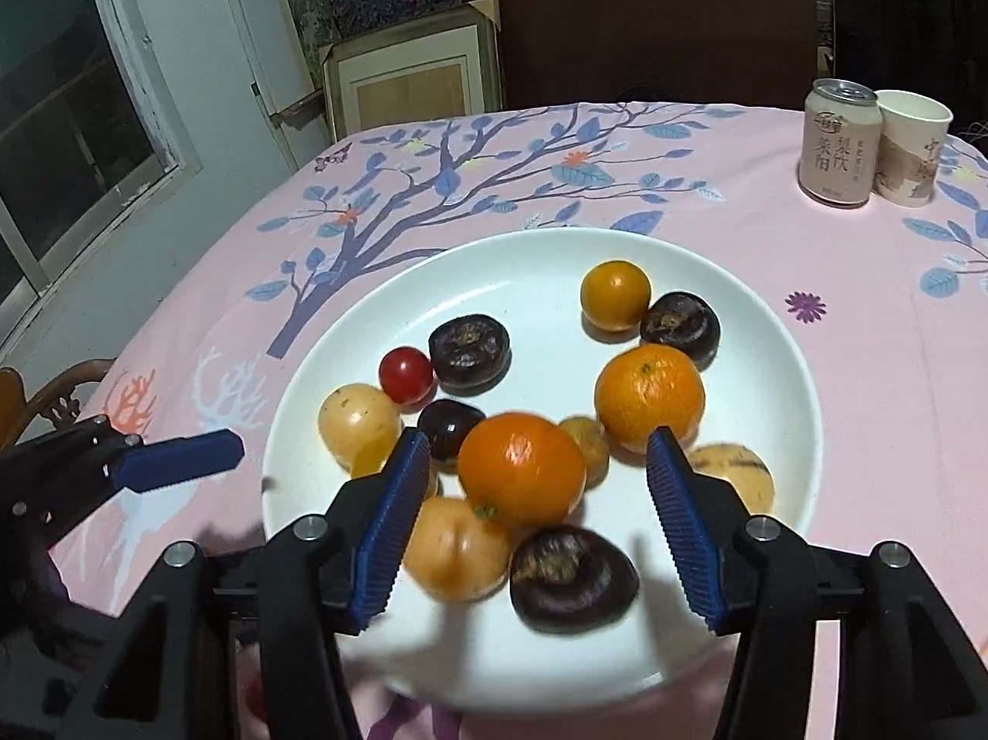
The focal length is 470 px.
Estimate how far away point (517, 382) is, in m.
0.246
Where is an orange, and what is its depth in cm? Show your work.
Position in the image: (650, 388)
Opposite edges: (596, 408), (702, 385)
Apparent size = sqrt((702 - 596)**2 + (408 - 385)**2) = 108 px
Real size ~ 4.4 cm
Distance = focal length * real size / apparent size = 470 * 4.4 / 108 = 19.1 cm
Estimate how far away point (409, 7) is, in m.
1.224
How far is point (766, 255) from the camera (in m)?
0.291
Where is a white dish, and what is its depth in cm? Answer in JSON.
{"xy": [479, 658], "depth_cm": 14.3}
